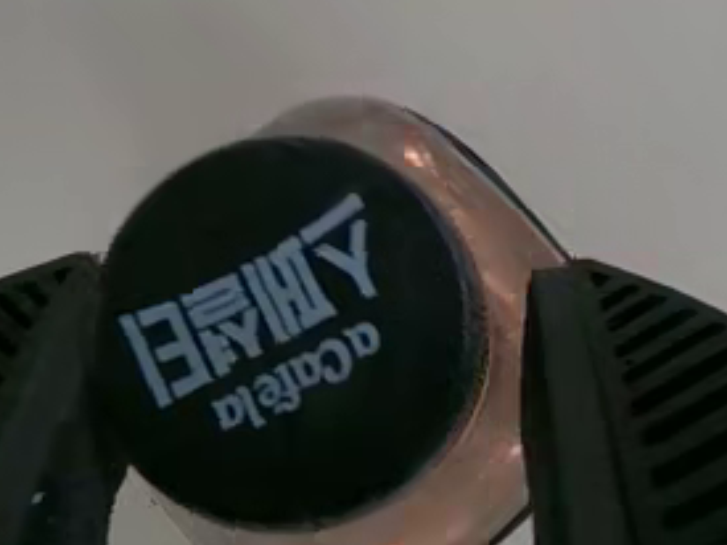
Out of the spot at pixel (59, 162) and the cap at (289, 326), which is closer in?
the cap at (289, 326)
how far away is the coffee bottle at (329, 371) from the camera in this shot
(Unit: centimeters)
approx. 10.3 centimetres
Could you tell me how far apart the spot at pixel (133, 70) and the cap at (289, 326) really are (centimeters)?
approx. 20.0 centimetres
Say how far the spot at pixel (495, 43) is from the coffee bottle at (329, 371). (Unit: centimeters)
approx. 18.7 centimetres
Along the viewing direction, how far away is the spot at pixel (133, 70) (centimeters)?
approx. 28.5 centimetres
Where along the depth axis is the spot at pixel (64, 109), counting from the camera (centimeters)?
approx. 28.7 centimetres
